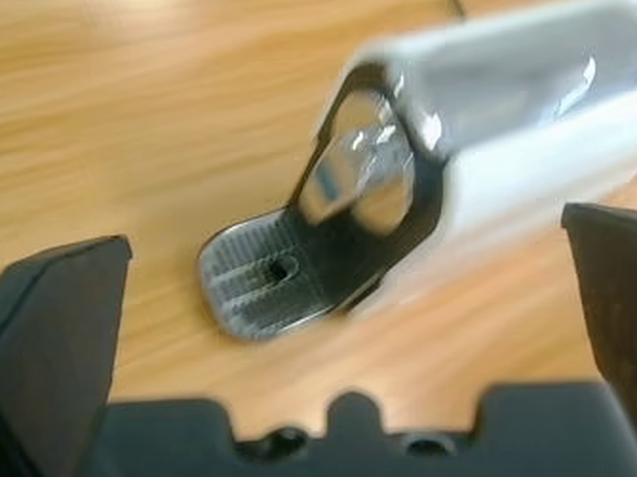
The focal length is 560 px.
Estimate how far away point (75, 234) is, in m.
0.39
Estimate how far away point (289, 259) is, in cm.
40.4
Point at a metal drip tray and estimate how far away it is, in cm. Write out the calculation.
Pixel: (261, 286)
Opposite edges: (234, 227), (285, 329)
Size in the image = √((285 − 234)² + (329 − 227)²) = 114 px
True size ≈ 8.0 cm
Distance = focal length × true size ÷ size in the image = 560 × 8.0 ÷ 114 = 39.3 cm
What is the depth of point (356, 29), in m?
0.53
